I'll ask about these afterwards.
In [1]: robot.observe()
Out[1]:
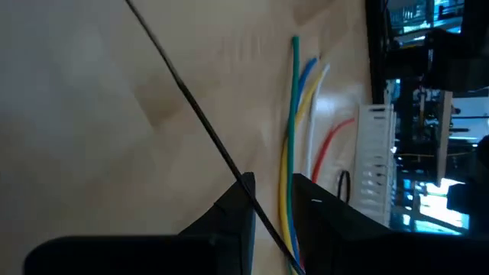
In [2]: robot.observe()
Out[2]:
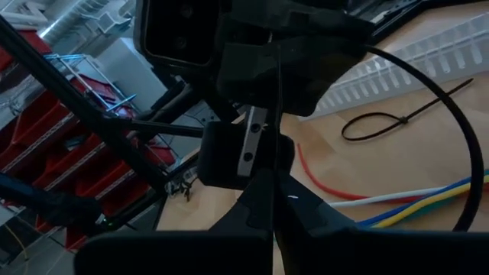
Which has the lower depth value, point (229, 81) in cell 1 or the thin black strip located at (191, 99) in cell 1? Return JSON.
{"result": "thin black strip located at (191, 99) in cell 1"}

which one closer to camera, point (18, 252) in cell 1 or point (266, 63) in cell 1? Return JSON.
{"result": "point (18, 252) in cell 1"}

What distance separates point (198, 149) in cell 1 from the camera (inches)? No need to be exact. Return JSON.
{"result_in": 5}

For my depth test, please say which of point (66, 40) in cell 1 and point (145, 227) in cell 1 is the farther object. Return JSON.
{"result": "point (145, 227) in cell 1"}

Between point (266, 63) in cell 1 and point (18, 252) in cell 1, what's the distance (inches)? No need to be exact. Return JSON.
{"result_in": 6}

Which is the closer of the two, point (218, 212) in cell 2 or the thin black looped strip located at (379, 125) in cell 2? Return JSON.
{"result": "thin black looped strip located at (379, 125) in cell 2"}

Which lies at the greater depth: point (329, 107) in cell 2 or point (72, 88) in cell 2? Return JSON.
{"result": "point (72, 88) in cell 2"}

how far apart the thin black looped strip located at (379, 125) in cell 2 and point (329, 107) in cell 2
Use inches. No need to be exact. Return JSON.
{"result_in": 4}

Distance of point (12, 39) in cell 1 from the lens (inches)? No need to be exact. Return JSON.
{"result_in": 3}

